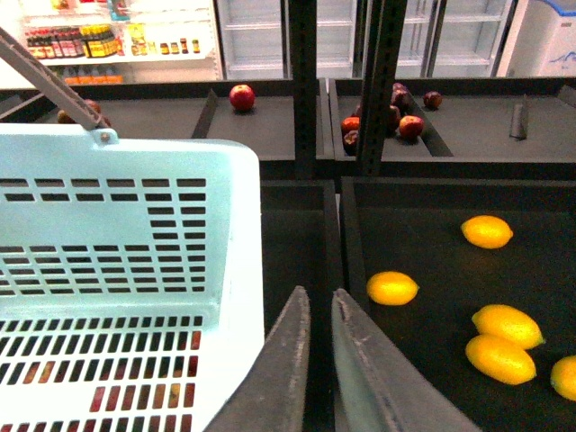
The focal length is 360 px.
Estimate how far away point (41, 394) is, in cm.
32.4
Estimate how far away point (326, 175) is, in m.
0.907
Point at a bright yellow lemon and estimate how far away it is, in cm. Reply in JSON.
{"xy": [391, 288], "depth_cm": 58.9}
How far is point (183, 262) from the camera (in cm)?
36.1
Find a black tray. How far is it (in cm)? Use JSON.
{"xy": [400, 224], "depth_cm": 78.2}
